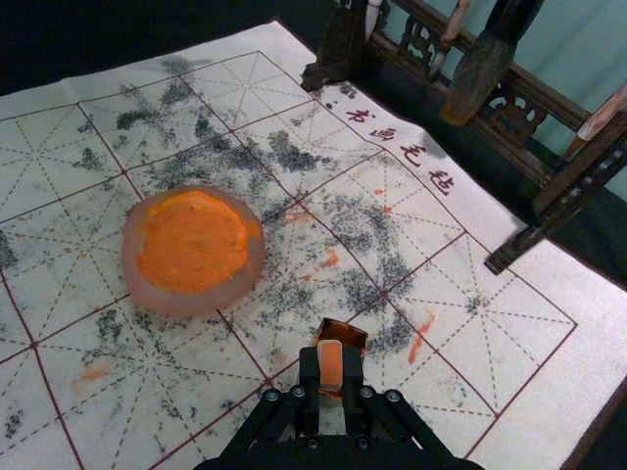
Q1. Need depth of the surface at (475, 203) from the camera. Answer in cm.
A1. Estimated at 32.7 cm.

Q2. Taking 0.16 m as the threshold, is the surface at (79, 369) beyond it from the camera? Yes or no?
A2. Yes

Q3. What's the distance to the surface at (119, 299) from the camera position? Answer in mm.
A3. 246 mm, roughly.

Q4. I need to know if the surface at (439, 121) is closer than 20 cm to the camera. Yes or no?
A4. No

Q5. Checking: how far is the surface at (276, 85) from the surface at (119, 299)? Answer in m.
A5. About 0.258 m apart.

